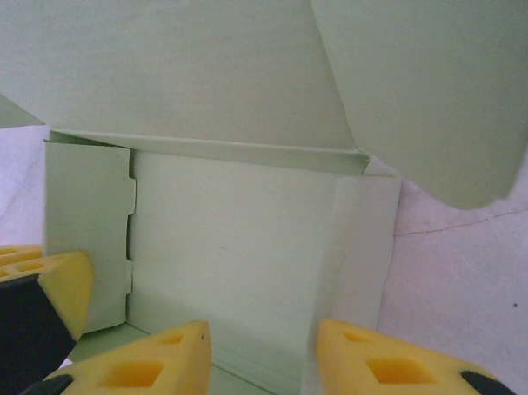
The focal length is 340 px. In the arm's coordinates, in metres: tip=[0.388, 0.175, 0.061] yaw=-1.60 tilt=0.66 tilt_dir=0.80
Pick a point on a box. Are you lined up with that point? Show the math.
Box: pixel (291, 253)
Where the gripper would land if lowered straight down: (321, 295)
Offset right in the image: about -0.012 m
Offset up in the image: about 0.016 m
Image right, in the arm's axes = (cos(yaw), sin(yaw)) = (cos(-1.60), sin(-1.60)) = (-0.029, -1.000)
Image up, in the arm's axes = (-sin(yaw), cos(yaw)) = (1.000, -0.029)
Move = offset right * image right + offset up * image up = -0.012 * (-0.029, -1.000) + 0.016 * (1.000, -0.029) = (0.016, 0.012) m
Goal = tip + move = (0.388, 0.175) + (0.016, 0.012) = (0.404, 0.187) m
Length of the move = sqrt(0.016^2 + 0.012^2) = 0.02000 m
Lined up (within 0.02 m)? 0.02000 >= 0.02, so no
